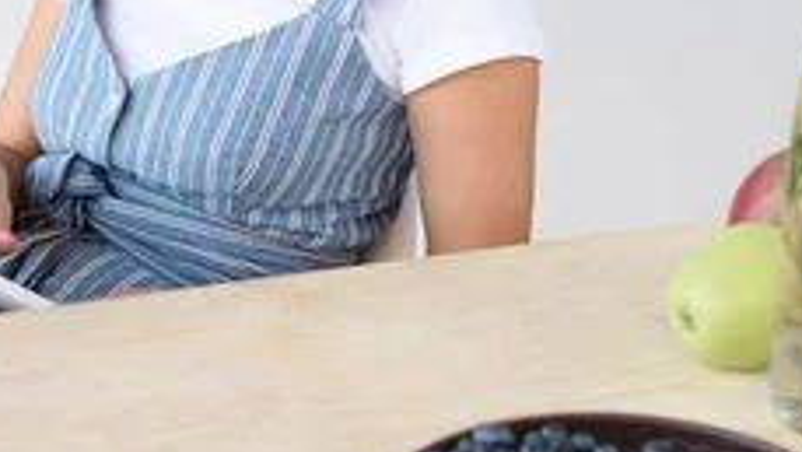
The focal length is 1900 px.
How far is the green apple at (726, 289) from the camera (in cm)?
108.7
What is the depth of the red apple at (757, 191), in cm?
123.6
